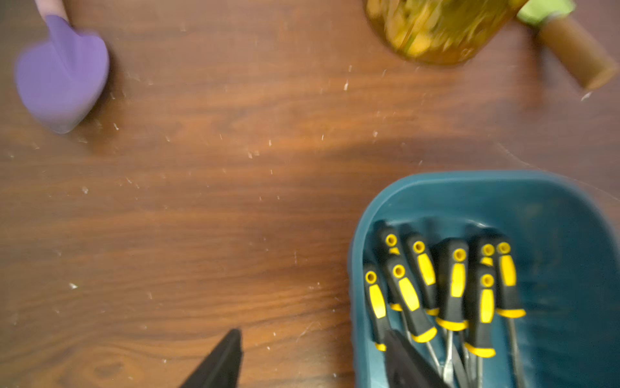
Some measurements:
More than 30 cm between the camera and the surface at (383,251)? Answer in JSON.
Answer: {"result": false}
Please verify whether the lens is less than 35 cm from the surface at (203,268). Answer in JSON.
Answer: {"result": true}
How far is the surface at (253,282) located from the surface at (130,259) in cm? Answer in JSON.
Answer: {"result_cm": 9.8}
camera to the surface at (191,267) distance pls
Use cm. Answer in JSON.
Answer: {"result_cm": 17.2}
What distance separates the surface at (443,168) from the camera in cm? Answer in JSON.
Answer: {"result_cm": 20.7}
